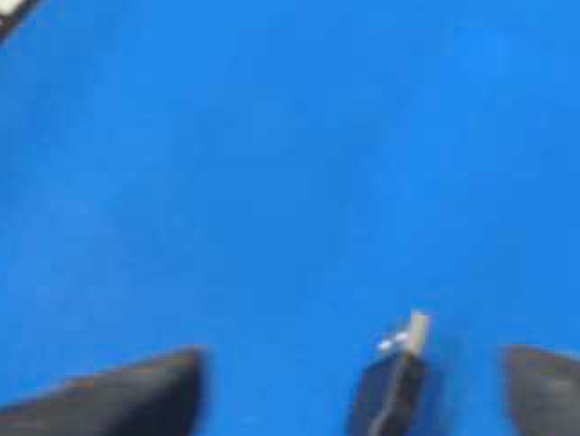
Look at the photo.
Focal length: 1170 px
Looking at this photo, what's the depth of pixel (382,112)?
Pixel (382,112) appears at a camera distance of 31.5 centimetres.
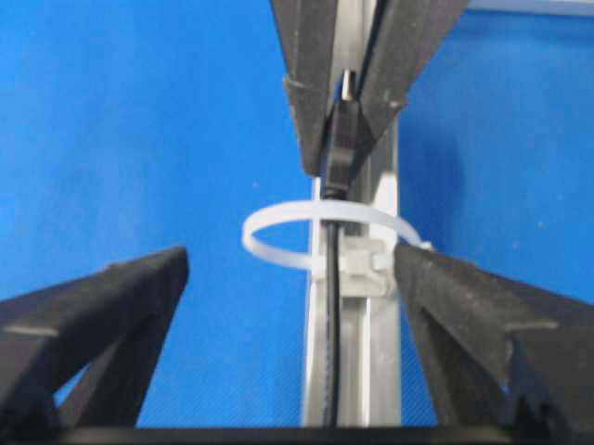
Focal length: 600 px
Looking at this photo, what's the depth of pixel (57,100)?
Pixel (57,100) appears at a camera distance of 26.2 centimetres.
